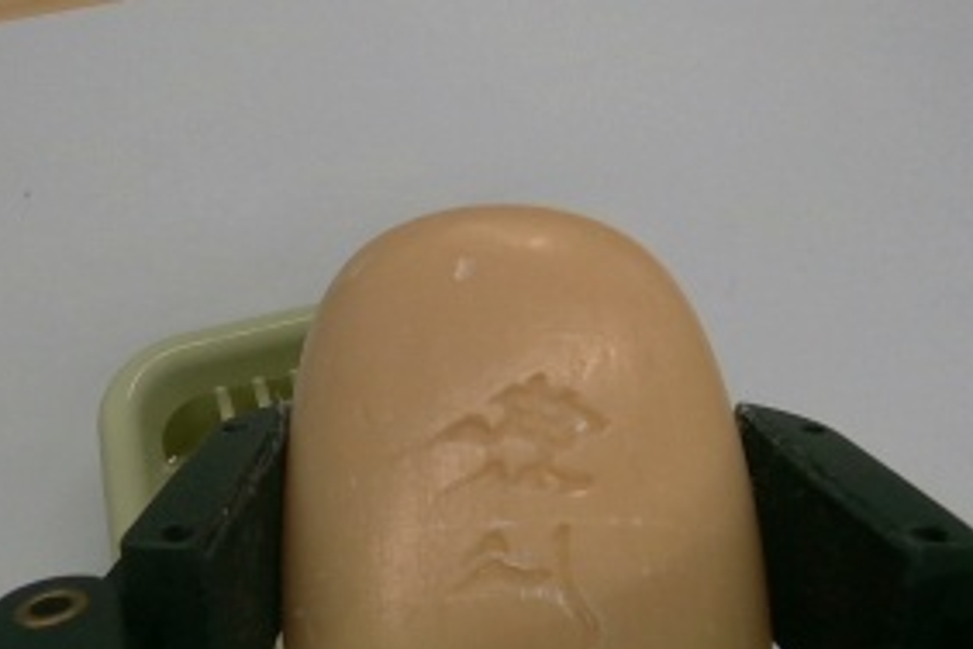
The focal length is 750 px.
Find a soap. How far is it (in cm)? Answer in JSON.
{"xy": [529, 623], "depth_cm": 7.2}
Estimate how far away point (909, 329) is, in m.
0.21
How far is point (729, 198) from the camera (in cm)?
23.7
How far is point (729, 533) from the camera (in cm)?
8.1
